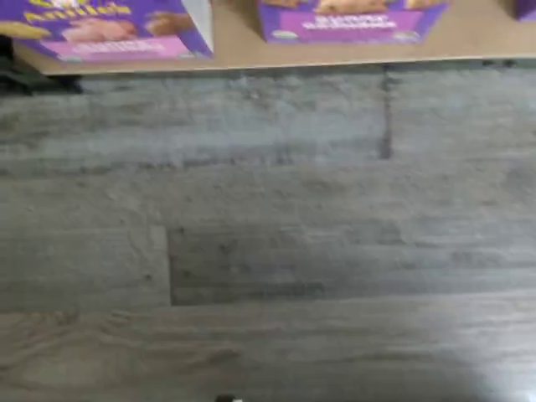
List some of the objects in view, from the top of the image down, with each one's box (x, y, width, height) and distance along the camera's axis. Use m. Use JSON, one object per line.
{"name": "purple snack box", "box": [259, 0, 189, 44], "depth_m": 0.401}
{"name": "purple snack box", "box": [0, 0, 213, 62], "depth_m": 0.354}
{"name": "wooden shelf", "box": [16, 0, 520, 75], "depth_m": 0.453}

